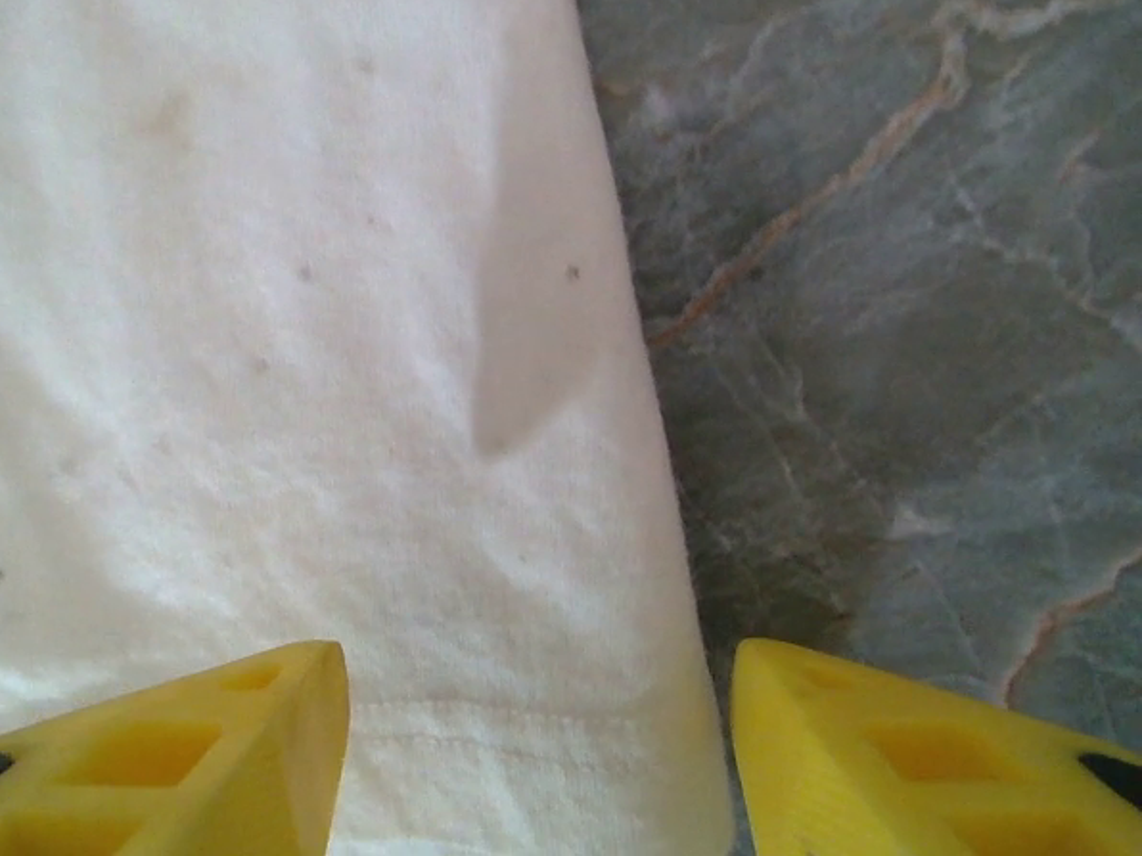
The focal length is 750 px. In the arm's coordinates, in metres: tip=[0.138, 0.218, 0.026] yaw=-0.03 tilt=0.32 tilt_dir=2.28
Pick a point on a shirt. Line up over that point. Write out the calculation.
Shirt: pixel (261, 322)
Where the gripper would land: (552, 639)
Gap right in the image ~ -0.041 m
Gap up in the image ~ 0.042 m
Image right, in the arm's axes = (cos(yaw), sin(yaw)) = (cos(-0.03), sin(-0.03)) = (1.000, -0.030)
Image up, in the arm's axes = (-sin(yaw), cos(yaw)) = (0.030, 1.000)
Move = gap right * image right + gap up * image up = -0.041 * (1.000, -0.030) + 0.042 * (0.030, 1.000) = (-0.040, 0.043) m
Goal = tip + move = (0.138, 0.218) + (-0.040, 0.043) = (0.098, 0.261) m
Distance to move = sqrt((-0.040)**2 + 0.043**2) = 0.059 m
Already lined up (within 0.02 m)? 0.059 >= 0.02, so no
